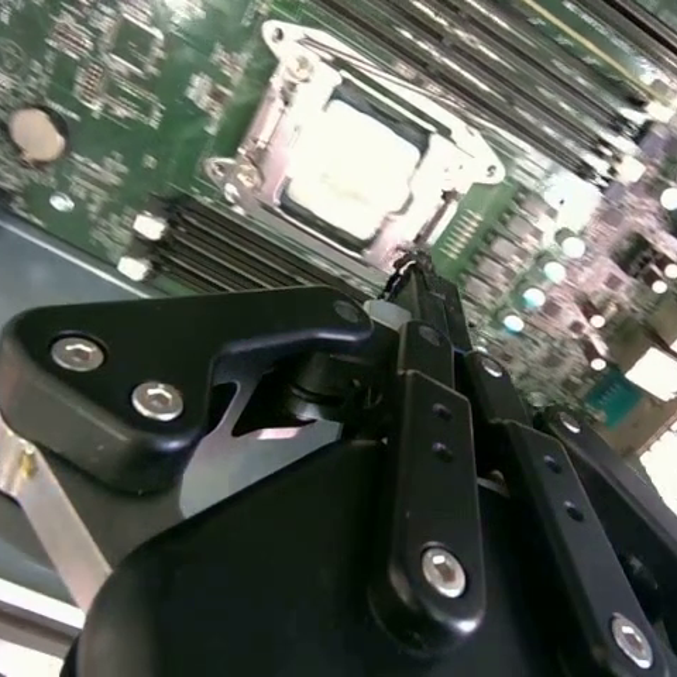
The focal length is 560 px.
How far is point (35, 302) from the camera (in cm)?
20.8
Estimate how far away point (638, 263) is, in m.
0.231
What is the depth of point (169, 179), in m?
0.229
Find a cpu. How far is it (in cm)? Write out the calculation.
Pixel: (351, 155)
Edges: (299, 138), (401, 206)
Apparent size = √((401 − 299)² + (206 − 138)²) = 123 px
Actual size ≈ 4.7 cm
Depth = focal length × actual size / apparent size = 560 × 4.7 / 123 = 21.4 cm
